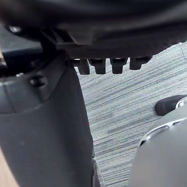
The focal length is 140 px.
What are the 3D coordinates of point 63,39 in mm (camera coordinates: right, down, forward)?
(-12, -22, 57)

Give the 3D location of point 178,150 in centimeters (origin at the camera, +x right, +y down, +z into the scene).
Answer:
(7.4, 5.0, 12.0)

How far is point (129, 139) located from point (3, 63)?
56.1 cm

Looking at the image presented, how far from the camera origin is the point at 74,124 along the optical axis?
0.061 metres

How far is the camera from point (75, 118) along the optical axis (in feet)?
0.207

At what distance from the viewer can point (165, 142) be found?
0.140 m

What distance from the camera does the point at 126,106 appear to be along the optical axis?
1.837ft

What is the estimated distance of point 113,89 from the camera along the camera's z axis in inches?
22.82

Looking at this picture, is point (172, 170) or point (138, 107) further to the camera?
point (138, 107)

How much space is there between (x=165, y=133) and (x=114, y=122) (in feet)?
1.399

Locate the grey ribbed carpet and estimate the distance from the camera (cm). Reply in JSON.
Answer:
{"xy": [137, 98], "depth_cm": 54.6}

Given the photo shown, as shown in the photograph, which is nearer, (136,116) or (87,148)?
(87,148)

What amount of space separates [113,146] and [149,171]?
1.548ft

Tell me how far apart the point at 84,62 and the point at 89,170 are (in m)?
0.071

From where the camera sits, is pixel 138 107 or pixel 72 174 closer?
pixel 72 174

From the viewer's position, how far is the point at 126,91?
560 mm

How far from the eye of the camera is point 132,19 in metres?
0.044

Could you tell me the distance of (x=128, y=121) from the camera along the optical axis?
0.555 m
